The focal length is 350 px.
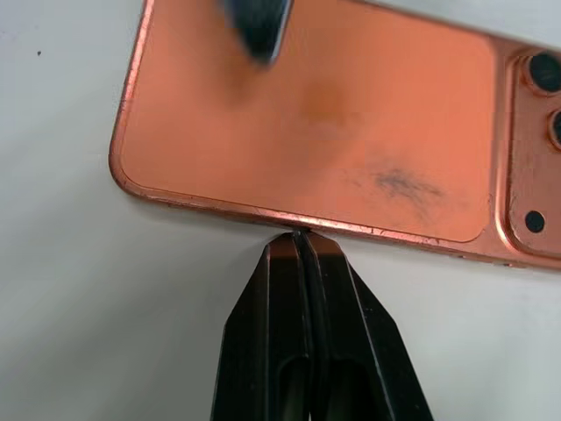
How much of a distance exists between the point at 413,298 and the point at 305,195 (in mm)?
43

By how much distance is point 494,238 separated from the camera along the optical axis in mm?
103

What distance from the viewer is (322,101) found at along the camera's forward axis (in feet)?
0.322

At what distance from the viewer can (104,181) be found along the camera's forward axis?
0.094 metres

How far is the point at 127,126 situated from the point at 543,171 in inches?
4.70

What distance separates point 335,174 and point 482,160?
0.046m

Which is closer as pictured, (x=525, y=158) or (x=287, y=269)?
(x=287, y=269)

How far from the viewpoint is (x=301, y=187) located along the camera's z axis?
0.095 metres

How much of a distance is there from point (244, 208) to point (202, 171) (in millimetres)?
15

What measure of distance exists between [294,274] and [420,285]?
0.048 m

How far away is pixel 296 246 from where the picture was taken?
0.257 ft

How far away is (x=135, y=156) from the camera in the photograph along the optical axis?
0.090 meters

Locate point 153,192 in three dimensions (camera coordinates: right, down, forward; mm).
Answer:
(-32, -5, 90)

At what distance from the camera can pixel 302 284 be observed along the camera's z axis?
0.068m

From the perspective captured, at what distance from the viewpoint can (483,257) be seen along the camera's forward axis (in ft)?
0.338

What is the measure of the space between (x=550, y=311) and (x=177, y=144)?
12.1 centimetres

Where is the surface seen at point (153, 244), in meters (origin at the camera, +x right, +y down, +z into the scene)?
(-0.033, 0.009, 0.094)

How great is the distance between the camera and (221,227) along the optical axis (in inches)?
3.77

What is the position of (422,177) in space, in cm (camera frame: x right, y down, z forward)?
(4.3, -1.0, 10.2)

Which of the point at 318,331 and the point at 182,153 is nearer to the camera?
the point at 318,331

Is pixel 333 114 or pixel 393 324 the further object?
pixel 333 114
